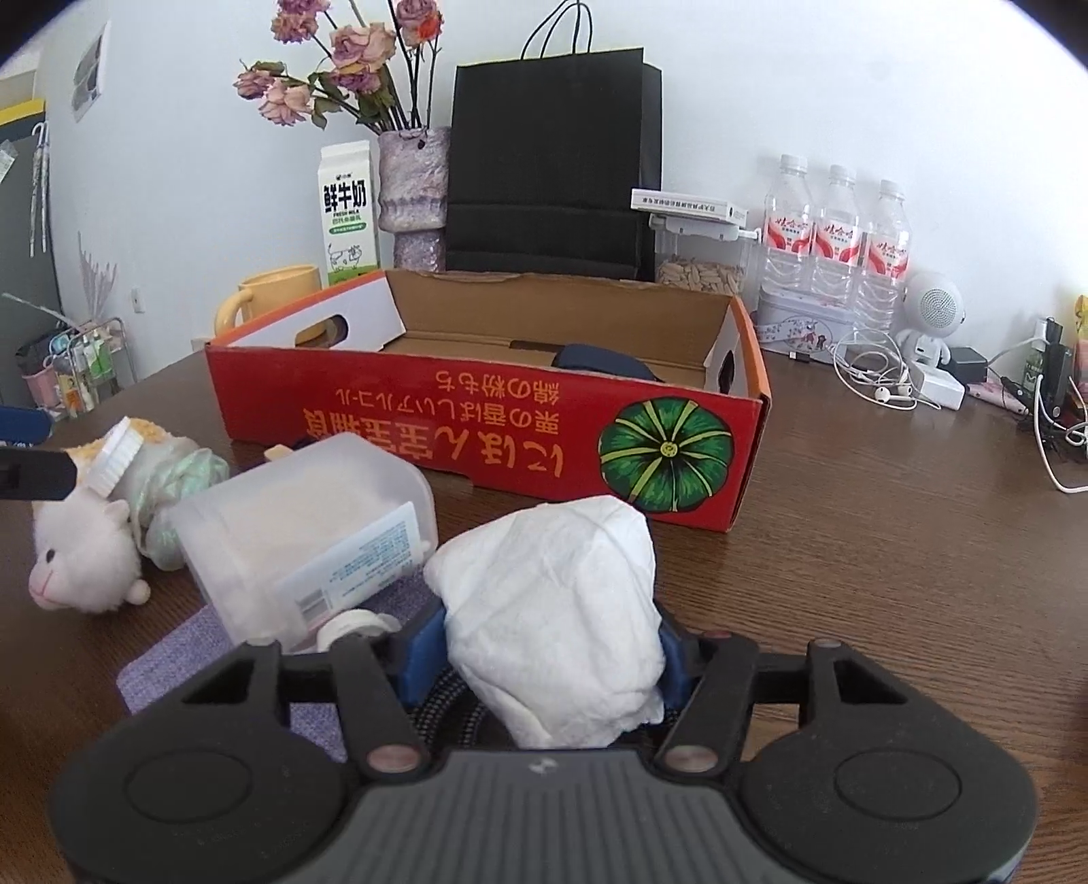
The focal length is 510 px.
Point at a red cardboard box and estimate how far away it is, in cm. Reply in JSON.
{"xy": [440, 369], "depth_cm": 22.1}
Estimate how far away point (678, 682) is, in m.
0.096
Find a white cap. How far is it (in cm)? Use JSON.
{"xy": [122, 443], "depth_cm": 17.2}
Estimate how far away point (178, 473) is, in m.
0.186
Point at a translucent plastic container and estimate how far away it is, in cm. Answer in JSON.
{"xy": [289, 545], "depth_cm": 13.4}
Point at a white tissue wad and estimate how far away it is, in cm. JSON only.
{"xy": [553, 621], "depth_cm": 11.0}
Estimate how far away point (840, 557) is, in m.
0.216
